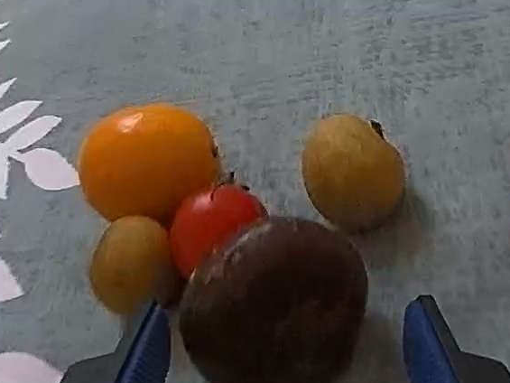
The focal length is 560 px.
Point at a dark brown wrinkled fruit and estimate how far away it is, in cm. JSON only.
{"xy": [273, 307], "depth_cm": 10.8}
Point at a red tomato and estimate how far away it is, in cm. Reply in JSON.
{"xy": [208, 218], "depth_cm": 13.8}
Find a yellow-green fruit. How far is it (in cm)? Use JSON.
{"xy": [354, 172], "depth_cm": 13.3}
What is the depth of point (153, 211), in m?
0.153
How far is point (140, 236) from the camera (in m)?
0.142
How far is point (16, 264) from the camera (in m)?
0.183
